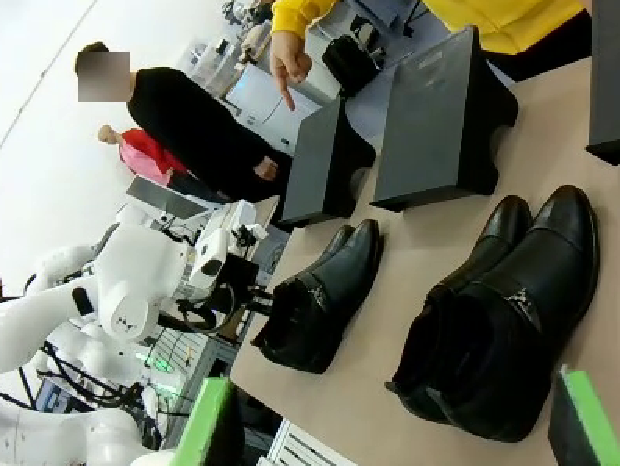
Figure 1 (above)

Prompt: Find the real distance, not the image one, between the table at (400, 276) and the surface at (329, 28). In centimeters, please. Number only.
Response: 399

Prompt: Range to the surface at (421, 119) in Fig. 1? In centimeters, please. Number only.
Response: 81

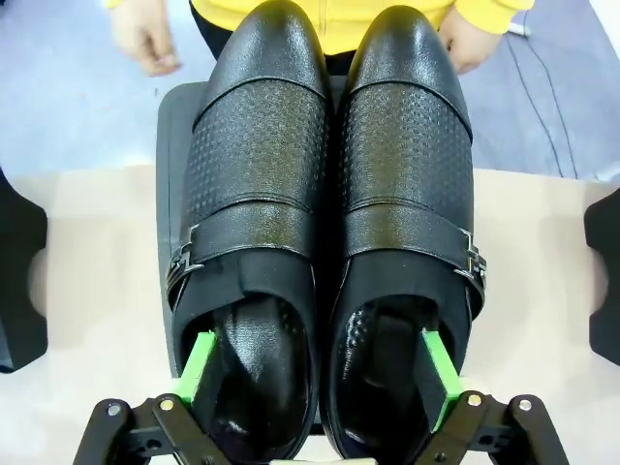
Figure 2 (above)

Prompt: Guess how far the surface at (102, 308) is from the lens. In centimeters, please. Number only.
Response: 31

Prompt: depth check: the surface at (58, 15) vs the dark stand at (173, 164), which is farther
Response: surface at (58, 15)

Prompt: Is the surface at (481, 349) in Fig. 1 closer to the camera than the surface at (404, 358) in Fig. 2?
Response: no

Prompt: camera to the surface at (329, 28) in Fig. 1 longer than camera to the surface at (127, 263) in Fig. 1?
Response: yes

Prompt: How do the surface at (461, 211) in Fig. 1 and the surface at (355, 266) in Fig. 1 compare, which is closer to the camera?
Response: surface at (461, 211) in Fig. 1

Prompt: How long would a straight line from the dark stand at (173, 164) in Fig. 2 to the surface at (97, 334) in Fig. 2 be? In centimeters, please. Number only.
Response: 22

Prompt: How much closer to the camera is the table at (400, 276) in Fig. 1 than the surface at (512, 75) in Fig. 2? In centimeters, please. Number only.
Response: 41

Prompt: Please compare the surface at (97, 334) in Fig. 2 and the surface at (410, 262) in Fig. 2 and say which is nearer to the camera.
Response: surface at (410, 262) in Fig. 2

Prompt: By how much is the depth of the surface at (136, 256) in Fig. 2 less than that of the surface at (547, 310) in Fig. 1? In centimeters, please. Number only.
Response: 15

